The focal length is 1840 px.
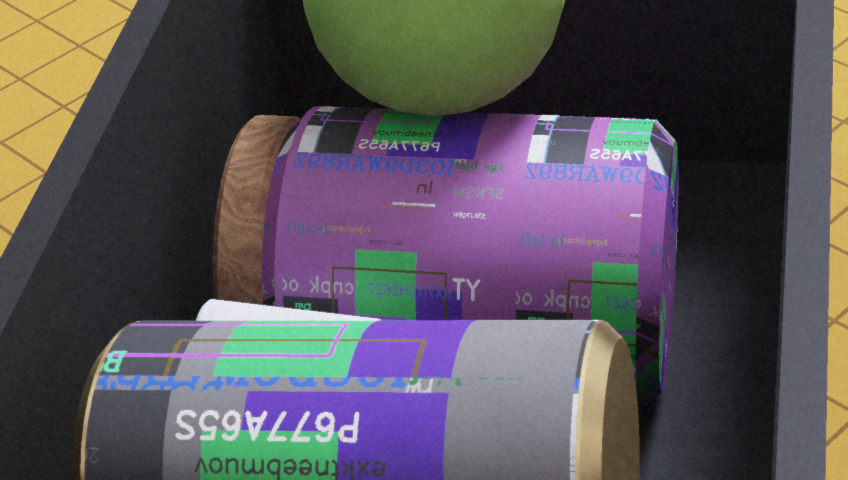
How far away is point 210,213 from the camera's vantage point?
58.7cm

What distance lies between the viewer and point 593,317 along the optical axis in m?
0.506

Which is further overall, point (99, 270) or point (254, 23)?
point (254, 23)

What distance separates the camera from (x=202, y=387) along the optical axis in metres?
0.414

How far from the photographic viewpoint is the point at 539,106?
0.645 meters

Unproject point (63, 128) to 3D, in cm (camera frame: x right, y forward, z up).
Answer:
(-13.7, 70.0, 4.2)

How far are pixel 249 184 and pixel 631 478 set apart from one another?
157 mm

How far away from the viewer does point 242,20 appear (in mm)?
610

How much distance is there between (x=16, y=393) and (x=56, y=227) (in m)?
0.045

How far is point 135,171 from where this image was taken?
51.6cm

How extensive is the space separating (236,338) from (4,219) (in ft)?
0.854

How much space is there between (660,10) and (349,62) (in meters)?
0.140

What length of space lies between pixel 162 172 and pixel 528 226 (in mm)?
111

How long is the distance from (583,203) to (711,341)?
0.095 metres

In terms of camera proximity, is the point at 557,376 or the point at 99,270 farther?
the point at 99,270

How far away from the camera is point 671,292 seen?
0.562 m

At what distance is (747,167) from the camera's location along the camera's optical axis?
0.643 metres

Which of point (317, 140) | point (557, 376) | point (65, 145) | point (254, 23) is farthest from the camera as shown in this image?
point (254, 23)

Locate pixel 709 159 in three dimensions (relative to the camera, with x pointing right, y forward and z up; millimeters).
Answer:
(101, 647, 28)

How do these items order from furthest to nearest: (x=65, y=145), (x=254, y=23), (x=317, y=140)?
(x=254, y=23) → (x=317, y=140) → (x=65, y=145)

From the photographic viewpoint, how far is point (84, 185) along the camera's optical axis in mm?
479

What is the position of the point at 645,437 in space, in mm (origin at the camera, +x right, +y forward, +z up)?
(66, 549, -59)

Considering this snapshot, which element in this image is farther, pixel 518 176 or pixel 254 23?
pixel 254 23
